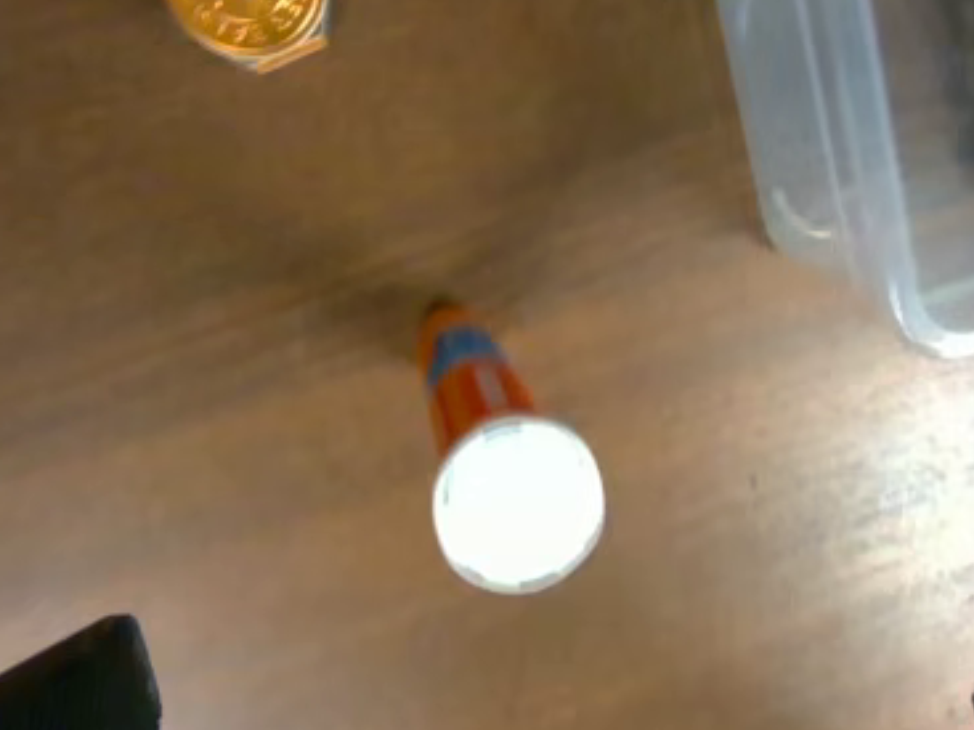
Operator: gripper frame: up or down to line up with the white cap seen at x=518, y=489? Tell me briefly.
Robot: Shift down.
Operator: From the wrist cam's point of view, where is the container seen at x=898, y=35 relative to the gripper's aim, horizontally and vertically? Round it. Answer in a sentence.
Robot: 12 cm to the right and 4 cm up should do it.
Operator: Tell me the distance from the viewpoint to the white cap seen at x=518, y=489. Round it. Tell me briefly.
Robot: 17 cm or so.
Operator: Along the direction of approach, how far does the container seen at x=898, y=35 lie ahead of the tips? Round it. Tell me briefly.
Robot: Looks like 26 cm.
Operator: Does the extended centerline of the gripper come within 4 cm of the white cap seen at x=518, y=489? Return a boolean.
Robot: True
